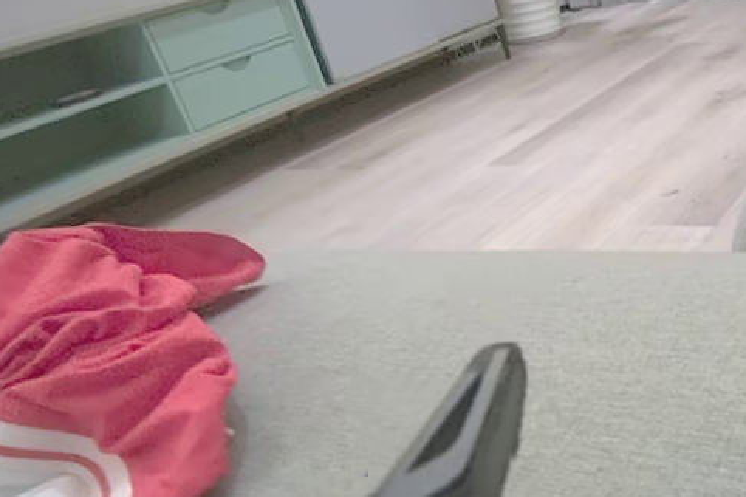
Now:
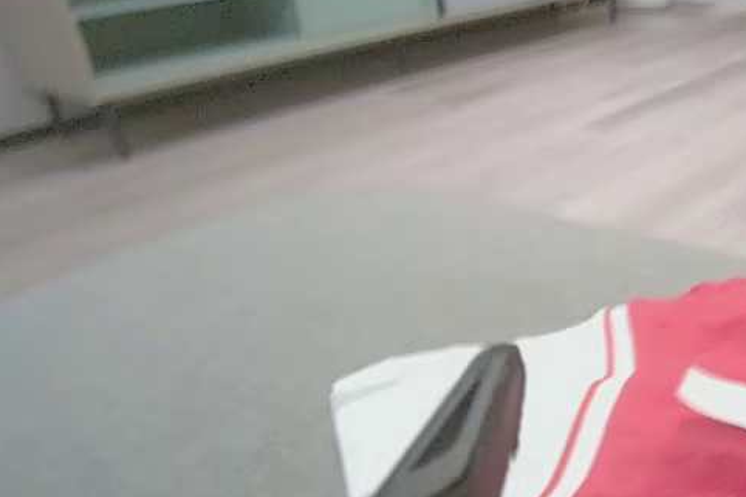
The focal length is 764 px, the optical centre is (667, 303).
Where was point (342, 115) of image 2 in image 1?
[245, 202]
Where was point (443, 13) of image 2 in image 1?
[331, 80]
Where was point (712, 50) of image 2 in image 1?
[609, 65]
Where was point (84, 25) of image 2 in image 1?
out of view
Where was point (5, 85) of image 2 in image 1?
out of view
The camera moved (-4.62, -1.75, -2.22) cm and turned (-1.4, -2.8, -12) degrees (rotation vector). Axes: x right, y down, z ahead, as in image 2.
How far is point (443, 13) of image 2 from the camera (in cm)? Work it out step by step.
In image 1: (331, 80)
Lens distortion: small
Without the rotation = (331, 80) rotated by (1.4, 2.8, 12) degrees = (426, 3)
Shift in x = 426 - 443 = -17 px
Pixels from centre = 426 - 667 = -241 px
Depth = (focal length · move right - pixels from centre · move ahead) / shift = (764 · (-4.62) - (-241) · (-2.22)) / (-17) = (-3529.68 - 535.02) / (-17) = -4064.7 / (-17) = 239.1 cm
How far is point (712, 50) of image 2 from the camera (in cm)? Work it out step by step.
In image 1: (609, 65)
Lens distortion: small
Without the rotation = (609, 65) rotated by (1.4, 2.8, 12) degrees = (699, 42)
Shift in x = 699 - 712 = -13 px
Pixels from centre = 699 - 667 = 32 px
Depth = (focal length · move right - pixels from centre · move ahead) / shift = (764 · (-4.62) - 32 · (-2.22)) / (-13) = (-3529.68 - (-71.04)) / (-13) = -3458.64 / (-13) = 266.0 cm
